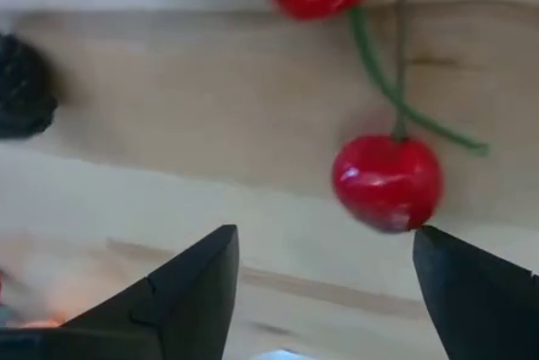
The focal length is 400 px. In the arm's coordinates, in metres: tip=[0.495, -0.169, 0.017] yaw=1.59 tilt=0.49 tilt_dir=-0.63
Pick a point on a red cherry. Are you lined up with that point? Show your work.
Red cherry: at (387, 175)
Spot straight below the gripper: (347, 213)
Offset right in the image: about 0.010 m
Offset up in the image: about 0.031 m
Image right, in the arm's axes = (cos(yaw), sin(yaw)) = (cos(1.59), sin(1.59)) = (-0.019, 1.000)
Image up, in the arm's axes = (-sin(yaw), cos(yaw)) = (-1.000, -0.019)
Move = offset right * image right + offset up * image up = 0.010 * (-0.019, 1.000) + 0.031 * (-1.000, -0.019) = (-0.031, 0.009) m
New position = tip + move = (0.495, -0.169) + (-0.031, 0.009) = (0.464, -0.160) m
Distance to move = sqrt((-0.031)^2 + 0.009^2) = 0.032 m
Lined up (within 0.02 m)? 0.032 >= 0.02, so no
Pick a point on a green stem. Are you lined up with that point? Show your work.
Green stem: at (416, 116)
Spot straight below the gripper: (347, 213)
Offset right in the image: about 0.013 m
Offset up in the image: about 0.037 m
Image right, in the arm's axes = (cos(yaw), sin(yaw)) = (cos(1.59), sin(1.59)) = (-0.019, 1.000)
Image up, in the arm's axes = (-sin(yaw), cos(yaw)) = (-1.000, -0.019)
Move = offset right * image right + offset up * image up = 0.013 * (-0.019, 1.000) + 0.037 * (-1.000, -0.019) = (-0.037, 0.012) m
New position = tip + move = (0.495, -0.169) + (-0.037, 0.012) = (0.458, -0.157) m
Distance to move = sqrt((-0.037)^2 + 0.012^2) = 0.039 m
Lined up (within 0.02 m)? 0.039 >= 0.02, so no
